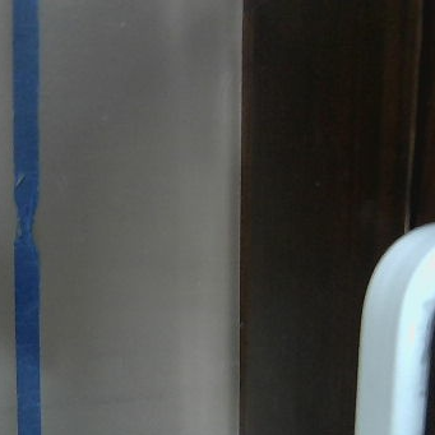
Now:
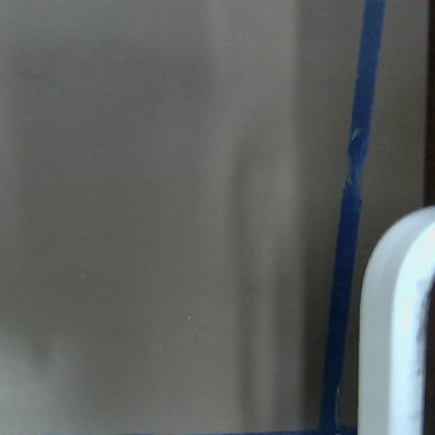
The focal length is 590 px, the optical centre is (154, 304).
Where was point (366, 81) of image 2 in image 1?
[27, 118]
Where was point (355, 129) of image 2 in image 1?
[19, 173]
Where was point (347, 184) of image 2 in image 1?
[18, 235]
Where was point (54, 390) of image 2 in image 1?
out of view
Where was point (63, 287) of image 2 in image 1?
out of view
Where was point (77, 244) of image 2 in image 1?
out of view
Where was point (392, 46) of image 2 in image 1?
[54, 78]
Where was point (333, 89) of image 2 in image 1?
out of view
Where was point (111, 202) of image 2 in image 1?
out of view
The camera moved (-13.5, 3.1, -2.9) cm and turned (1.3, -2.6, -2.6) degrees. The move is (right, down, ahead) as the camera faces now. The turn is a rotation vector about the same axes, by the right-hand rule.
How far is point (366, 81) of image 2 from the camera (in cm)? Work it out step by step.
Match in image 1: (27, 118)
Lens distortion: small
Without the rotation = (27, 118) rotated by (-1.3, 2.6, 2.6) degrees = (64, 129)
Parallax in x = 64 − 366 = -302 px
Pixels from centre = 64 − 154 = -90 px
Depth = (focal length × move right − pixels from centre × move ahead) ÷ parallax = (590 × (-13.5) − (-90) × (-2.9)) ÷ (-302) = (-7965 − 261) ÷ (-302) = -8226 ÷ (-302) = 27.2 cm
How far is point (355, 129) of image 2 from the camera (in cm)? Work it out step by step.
Match in image 1: (19, 173)
Lens distortion: small
Without the rotation = (19, 173) rotated by (-1.3, 2.6, 2.6) degrees = (53, 183)
Parallax in x = 53 − 355 = -302 px
Pixels from centre = 53 − 154 = -101 px
Depth = (focal length × move right − pixels from centre × move ahead) ÷ parallax = (590 × (-13.5) − (-101) × (-2.9)) ÷ (-302) = (-7965 − 292.9) ÷ (-302) = -8257.9 ÷ (-302) = 27.3 cm
